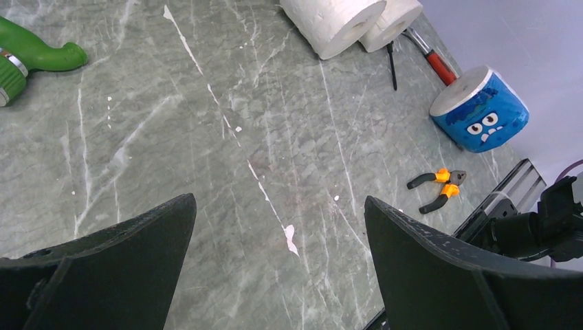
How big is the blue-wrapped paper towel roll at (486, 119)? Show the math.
Actual size ~ 13.3 cm
Edges: (453, 82), (505, 141)
Size in the image = sqrt((505 - 453)**2 + (141 - 82)**2) = 79 px
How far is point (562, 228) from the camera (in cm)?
37.7
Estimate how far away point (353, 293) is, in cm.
32.6
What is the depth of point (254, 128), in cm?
34.5
